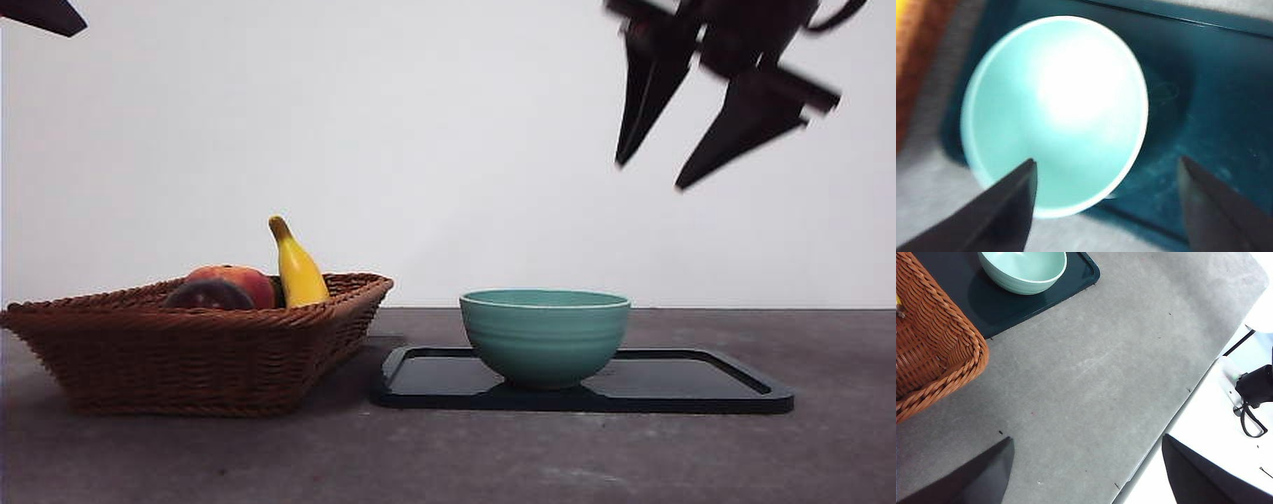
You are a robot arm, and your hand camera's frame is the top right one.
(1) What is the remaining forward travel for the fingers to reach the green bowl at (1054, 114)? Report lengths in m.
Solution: About 0.159m.
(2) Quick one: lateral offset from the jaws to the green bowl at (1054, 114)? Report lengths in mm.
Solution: Left: 40mm.
